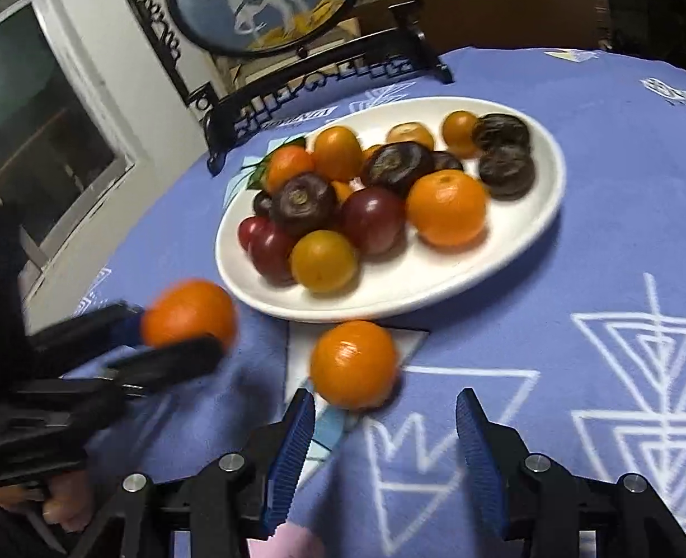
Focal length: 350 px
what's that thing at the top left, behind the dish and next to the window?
it's an ornate black metal stand holding a round picture.
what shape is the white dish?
a long oval
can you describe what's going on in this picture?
a robot gripper with two black jaws is reaching over a table with a patterned blue cloth, and another gripper on the left is holding something orange. a white dish piled with orange, yellow and dark red or brown fruit sits on the table, with one more orange fruit in front of it. behind the dish there's an ornate black frame with a picture in it.
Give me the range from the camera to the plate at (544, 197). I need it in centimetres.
About 16.8 cm.
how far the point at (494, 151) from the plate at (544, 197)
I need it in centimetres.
~5.7 cm
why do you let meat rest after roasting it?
so it stays juicy when cut
